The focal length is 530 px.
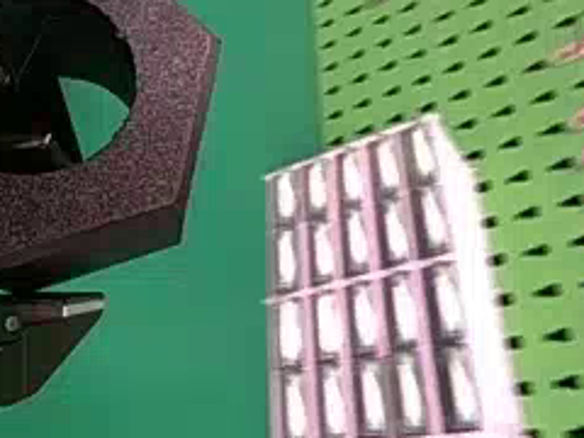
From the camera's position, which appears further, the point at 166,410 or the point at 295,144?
the point at 295,144

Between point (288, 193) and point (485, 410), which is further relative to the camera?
point (288, 193)

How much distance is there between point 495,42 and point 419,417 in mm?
532

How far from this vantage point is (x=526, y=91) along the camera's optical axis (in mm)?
672

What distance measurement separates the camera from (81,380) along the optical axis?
1.225 ft

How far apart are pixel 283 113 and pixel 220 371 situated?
1.294 ft

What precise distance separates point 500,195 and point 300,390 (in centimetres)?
34.3

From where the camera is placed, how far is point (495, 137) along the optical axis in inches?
26.59

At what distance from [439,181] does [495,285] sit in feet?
0.547

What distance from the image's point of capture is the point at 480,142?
685mm

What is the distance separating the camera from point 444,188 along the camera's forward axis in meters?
0.526

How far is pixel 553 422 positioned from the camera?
0.523 meters

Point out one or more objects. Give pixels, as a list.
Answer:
- nut (169, 120)

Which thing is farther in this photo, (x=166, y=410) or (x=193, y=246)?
(x=193, y=246)

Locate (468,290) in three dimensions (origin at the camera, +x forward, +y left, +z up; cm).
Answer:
(50.0, -17.1, -7.0)

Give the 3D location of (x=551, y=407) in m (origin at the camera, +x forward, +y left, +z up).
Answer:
(0.529, -0.271, -0.197)

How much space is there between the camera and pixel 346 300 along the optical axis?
1.761 ft

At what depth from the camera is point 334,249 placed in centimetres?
56.5
